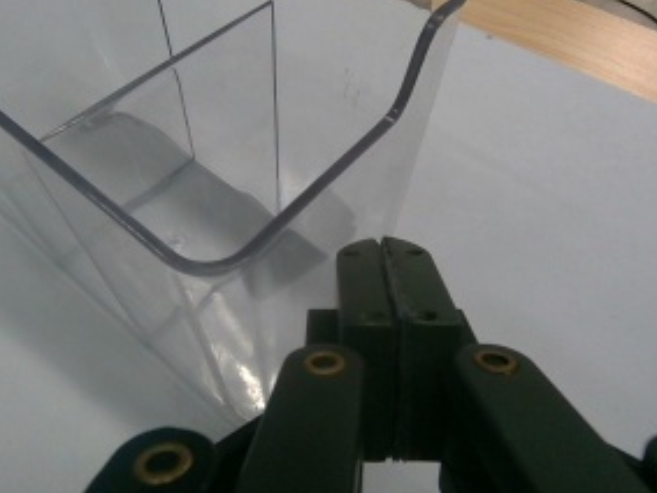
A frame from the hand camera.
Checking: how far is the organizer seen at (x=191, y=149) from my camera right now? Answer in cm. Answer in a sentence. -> The z-distance from the camera to the organizer seen at (x=191, y=149) is 19.6 centimetres.
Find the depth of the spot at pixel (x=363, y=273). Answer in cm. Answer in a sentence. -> The spot at pixel (x=363, y=273) is at a depth of 9.4 centimetres.
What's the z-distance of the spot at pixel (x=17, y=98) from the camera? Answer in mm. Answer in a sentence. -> The spot at pixel (x=17, y=98) has a depth from the camera of 200 millimetres.
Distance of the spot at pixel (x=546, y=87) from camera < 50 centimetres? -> Yes.
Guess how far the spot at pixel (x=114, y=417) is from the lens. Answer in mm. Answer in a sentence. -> The depth of the spot at pixel (x=114, y=417) is 137 millimetres.
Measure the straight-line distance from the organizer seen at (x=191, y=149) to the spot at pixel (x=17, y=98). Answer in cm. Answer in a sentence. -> A string stretched from the organizer seen at (x=191, y=149) to the spot at pixel (x=17, y=98) would measure 7.3 centimetres.
